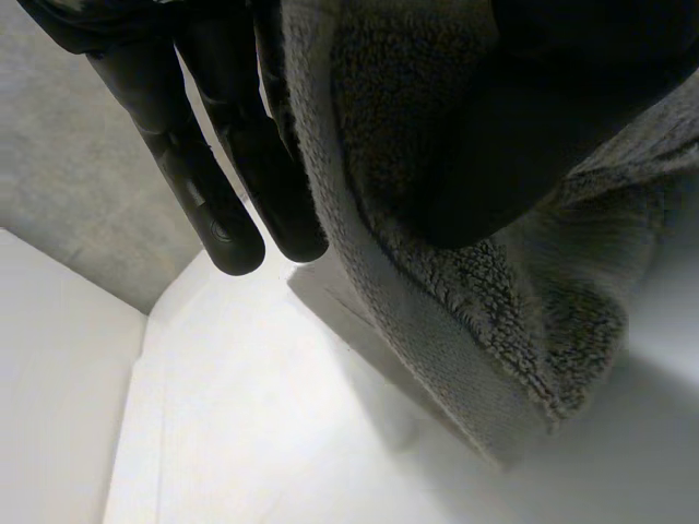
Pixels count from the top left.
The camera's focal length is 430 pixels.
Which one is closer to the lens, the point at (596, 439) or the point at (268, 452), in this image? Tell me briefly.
The point at (596, 439).

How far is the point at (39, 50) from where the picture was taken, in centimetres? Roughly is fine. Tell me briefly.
The depth is 55 cm.

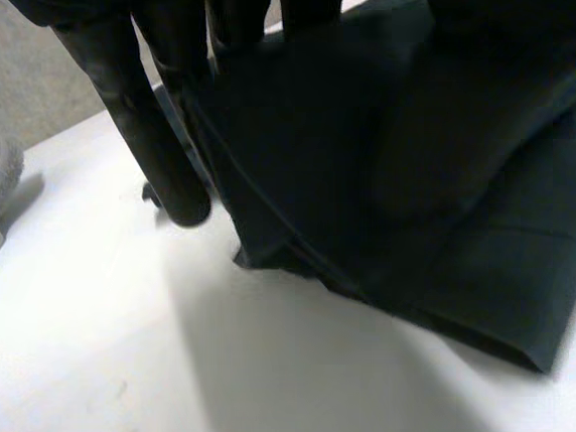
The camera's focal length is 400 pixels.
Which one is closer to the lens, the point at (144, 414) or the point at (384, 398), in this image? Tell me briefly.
The point at (384, 398).

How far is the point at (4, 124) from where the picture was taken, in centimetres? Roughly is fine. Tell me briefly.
The depth is 59 cm.

